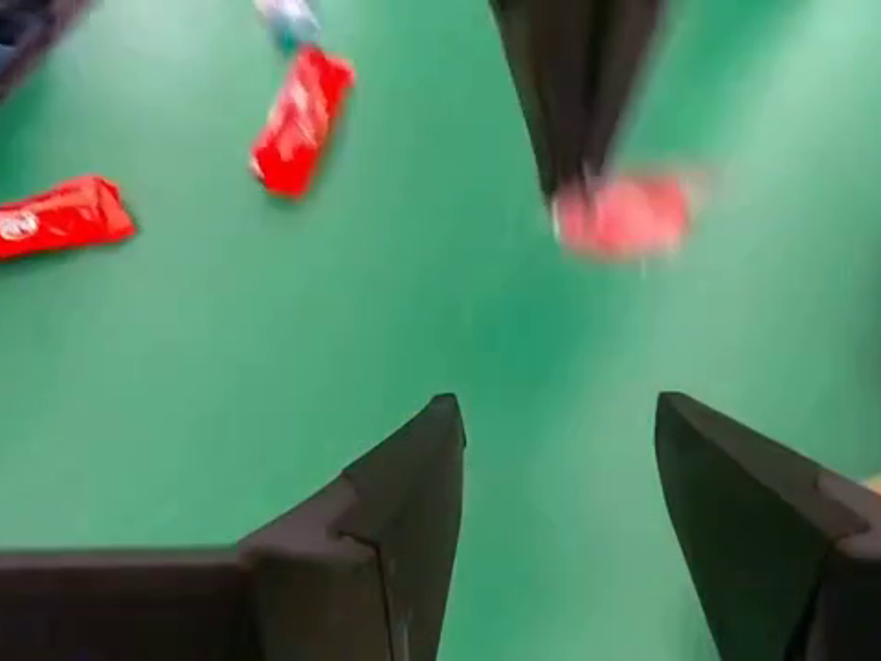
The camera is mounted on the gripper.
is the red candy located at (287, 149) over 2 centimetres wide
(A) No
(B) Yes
B
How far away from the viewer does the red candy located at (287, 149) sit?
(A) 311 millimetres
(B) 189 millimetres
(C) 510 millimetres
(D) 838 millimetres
A
